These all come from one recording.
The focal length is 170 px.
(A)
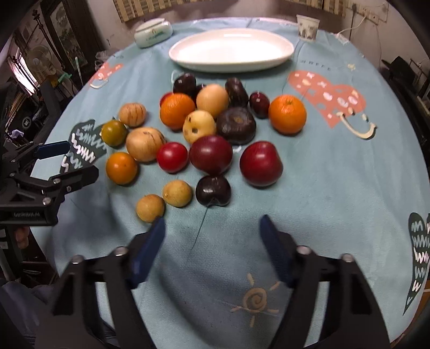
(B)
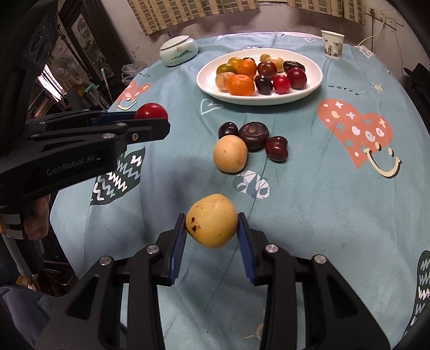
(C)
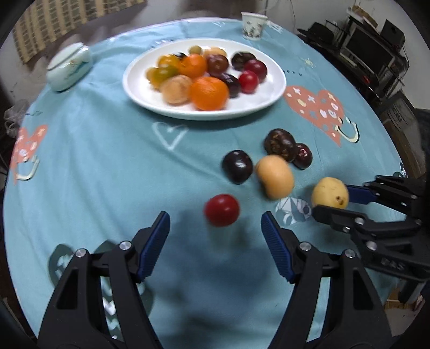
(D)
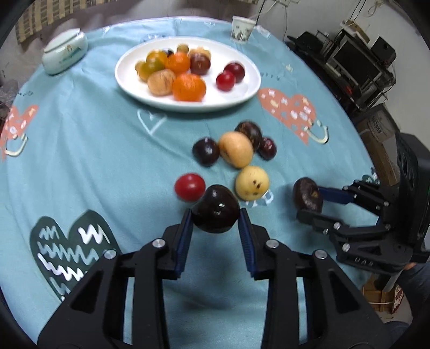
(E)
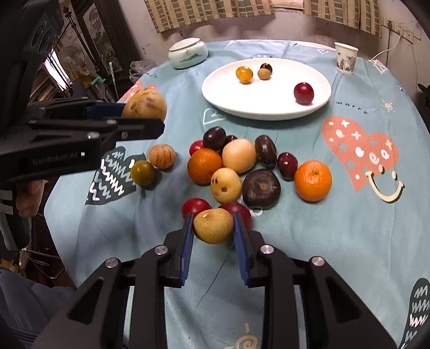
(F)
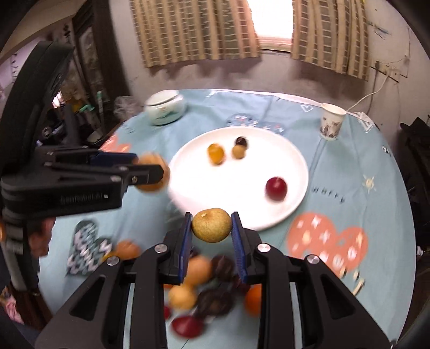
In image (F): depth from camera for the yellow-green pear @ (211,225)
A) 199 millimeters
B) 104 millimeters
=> B
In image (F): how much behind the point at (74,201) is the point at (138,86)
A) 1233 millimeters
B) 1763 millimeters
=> A
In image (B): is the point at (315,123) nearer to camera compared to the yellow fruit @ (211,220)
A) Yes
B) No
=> B
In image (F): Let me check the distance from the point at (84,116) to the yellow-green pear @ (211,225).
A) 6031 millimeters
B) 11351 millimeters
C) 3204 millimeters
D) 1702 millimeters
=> C
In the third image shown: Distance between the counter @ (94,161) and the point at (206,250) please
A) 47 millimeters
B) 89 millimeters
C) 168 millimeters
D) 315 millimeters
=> C
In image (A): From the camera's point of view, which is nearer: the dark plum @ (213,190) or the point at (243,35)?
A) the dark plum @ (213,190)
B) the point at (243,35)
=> A
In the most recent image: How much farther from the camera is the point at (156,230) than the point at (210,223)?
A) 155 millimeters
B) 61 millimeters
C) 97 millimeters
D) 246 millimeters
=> A
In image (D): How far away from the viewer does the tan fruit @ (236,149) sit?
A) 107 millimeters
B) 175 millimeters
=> B
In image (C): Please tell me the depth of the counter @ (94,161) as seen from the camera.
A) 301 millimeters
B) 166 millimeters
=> B
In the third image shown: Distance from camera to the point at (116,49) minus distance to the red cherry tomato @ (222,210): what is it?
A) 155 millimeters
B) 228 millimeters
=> A
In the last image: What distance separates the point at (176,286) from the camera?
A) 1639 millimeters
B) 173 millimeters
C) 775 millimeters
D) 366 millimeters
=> B
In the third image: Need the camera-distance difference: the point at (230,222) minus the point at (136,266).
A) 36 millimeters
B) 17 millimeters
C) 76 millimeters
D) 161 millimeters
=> C
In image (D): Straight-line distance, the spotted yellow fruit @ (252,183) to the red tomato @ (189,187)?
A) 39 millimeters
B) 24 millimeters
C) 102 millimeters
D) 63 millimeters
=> D
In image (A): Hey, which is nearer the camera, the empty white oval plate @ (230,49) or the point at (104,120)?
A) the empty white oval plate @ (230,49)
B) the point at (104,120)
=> B
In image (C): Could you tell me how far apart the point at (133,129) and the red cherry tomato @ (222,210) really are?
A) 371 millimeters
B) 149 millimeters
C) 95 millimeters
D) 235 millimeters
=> B
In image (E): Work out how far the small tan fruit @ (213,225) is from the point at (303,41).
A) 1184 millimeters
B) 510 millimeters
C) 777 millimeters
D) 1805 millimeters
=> A
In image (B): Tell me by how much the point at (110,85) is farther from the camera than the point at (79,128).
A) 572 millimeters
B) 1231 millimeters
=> B
